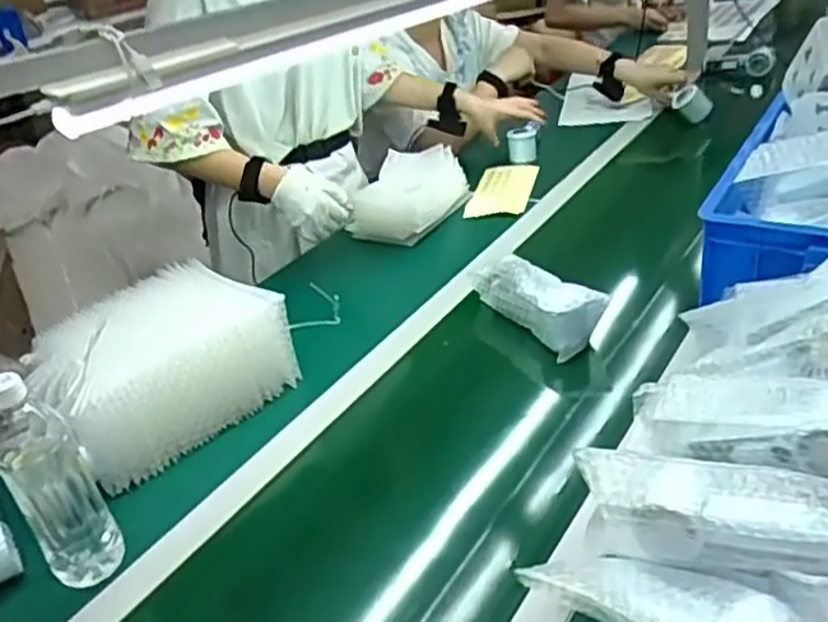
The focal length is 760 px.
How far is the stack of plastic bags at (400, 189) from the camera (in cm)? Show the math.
Endpoints: (352, 195), (469, 195)
Actual size ≈ 20.4 cm
Size in the image = 469 - 352 = 117 px
Depth = focal length * actual size / size in the image = 760 * 20.4 / 117 = 132.5 cm
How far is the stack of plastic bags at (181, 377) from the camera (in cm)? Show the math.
Endpoints: (72, 428), (284, 295)
Actual size ≈ 30.1 cm
Size in the image = sqrt((284 - 72)^2 + (428 - 295)^2) = 250 px
Depth = focal length * actual size / size in the image = 760 * 30.1 / 250 = 91.5 cm
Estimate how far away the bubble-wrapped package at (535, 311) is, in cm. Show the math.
Endpoints: (473, 276), (591, 335)
Actual size ≈ 17.0 cm
Size in the image = sqrt((591 - 473)^2 + (335 - 276)^2) = 132 px
Depth = focal length * actual size / size in the image = 760 * 17.0 / 132 = 97.9 cm
